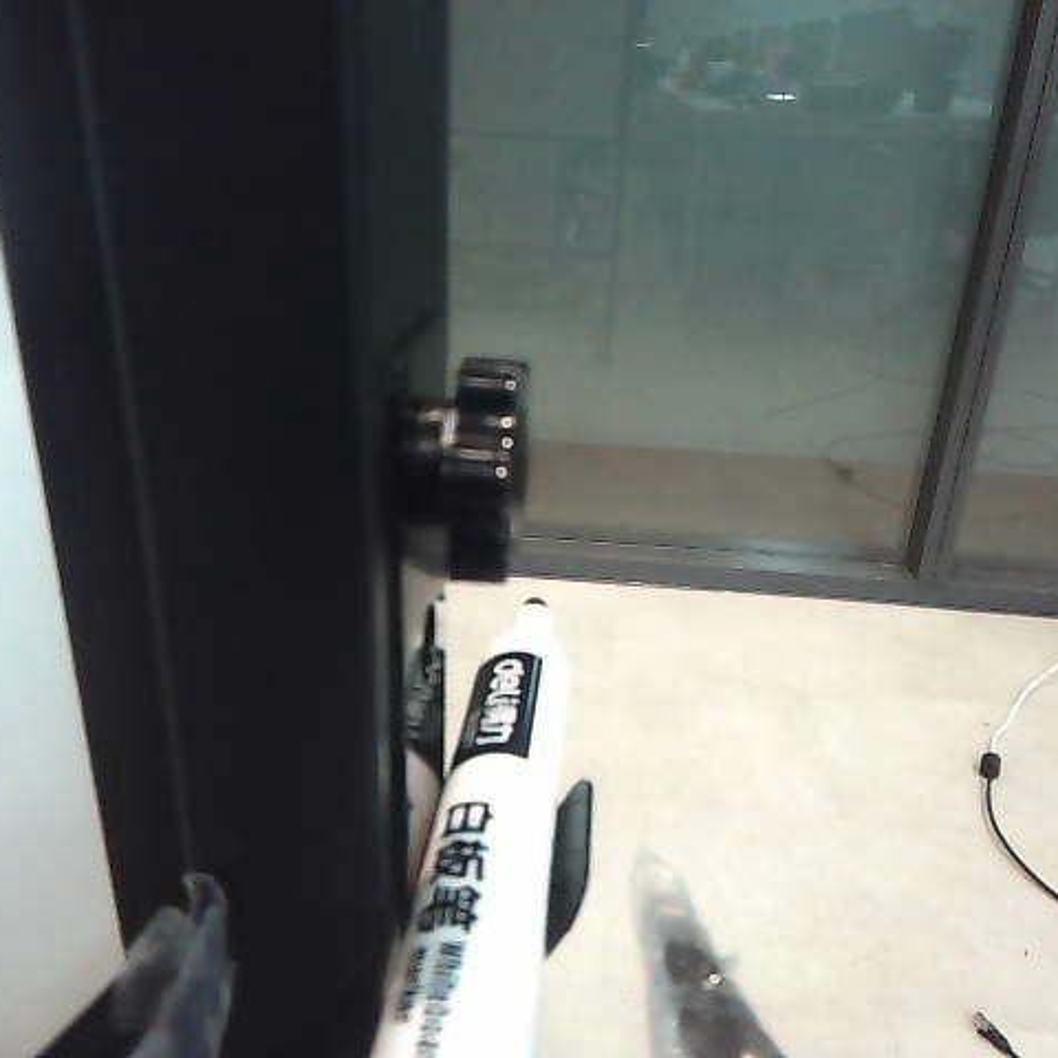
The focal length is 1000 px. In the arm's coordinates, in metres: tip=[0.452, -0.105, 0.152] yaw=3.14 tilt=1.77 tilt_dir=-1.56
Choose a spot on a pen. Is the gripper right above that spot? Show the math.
Pen: pixel (488, 838)
Spot straight below the gripper: (431, 936)
Error right in the picture ≈ 0.005 m
Error up in the picture ≈ 0.015 m
Picture right, in the arm's axes = (cos(yaw), sin(yaw)) = (cos(3.14), sin(3.14)) = (-1.000, 0.002)
Picture up, in the arm's axes = (-sin(yaw), cos(yaw)) = (-0.002, -1.000)
Move = error right × picture right + error up × picture up = 0.005 × (-1.000, 0.002) + 0.015 × (-0.002, -1.000) = (-0.005, -0.015) m
New position = tip + move = (0.452, -0.105) + (-0.005, -0.015) = (0.447, -0.120) m
Distance to move = √((-0.005)² + (-0.015)²) = 0.016 m
Lined up (within 0.02 m)? 0.016 < 0.02, so yes
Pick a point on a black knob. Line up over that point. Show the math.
Black knob: pixel (457, 452)
Spot straight below the gripper: (431, 936)
Error right in the picture ≈ 0.001 m
Error up in the picture ≈ 0.007 m
Picture right, in the arm's axes = (cos(yaw), sin(yaw)) = (cos(3.14), sin(3.14)) = (-1.000, 0.002)
Picture up, in the arm's axes = (-sin(yaw), cos(yaw)) = (-0.002, -1.000)
Move = error right × picture right + error up × picture up = 0.001 × (-1.000, 0.002) + 0.007 × (-0.002, -1.000) = (-0.001, -0.007) m
New position = tip + move = (0.452, -0.105) + (-0.001, -0.007) = (0.451, -0.112) m
Distance to move = √((-0.001)² + (-0.007)²) = 0.007 m
Lined up before the move (within 0.02 m)? 0.007 < 0.02, so yes
